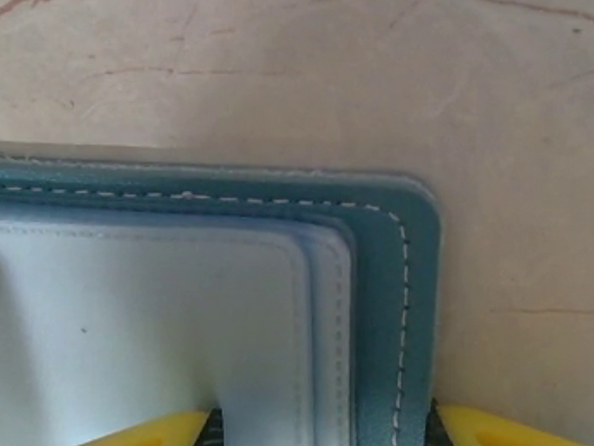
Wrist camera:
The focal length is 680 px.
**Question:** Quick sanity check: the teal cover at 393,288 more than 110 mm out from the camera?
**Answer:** No

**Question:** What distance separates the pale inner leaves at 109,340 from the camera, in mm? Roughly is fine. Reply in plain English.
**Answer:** Approximately 90 mm.

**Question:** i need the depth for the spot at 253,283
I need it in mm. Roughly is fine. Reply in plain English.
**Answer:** Looks like 82 mm.

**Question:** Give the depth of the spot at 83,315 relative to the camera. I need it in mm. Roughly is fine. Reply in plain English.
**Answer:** Looks like 89 mm.

